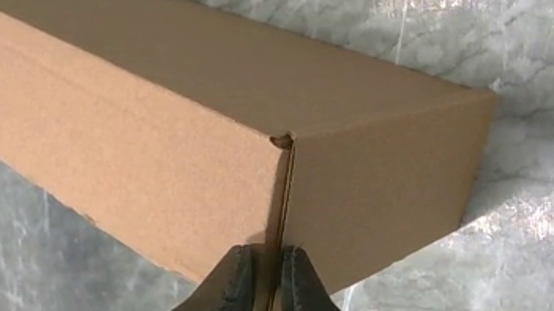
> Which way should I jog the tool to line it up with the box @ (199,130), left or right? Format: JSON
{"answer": "left"}
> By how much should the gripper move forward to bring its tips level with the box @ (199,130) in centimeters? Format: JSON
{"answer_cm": 2.6}
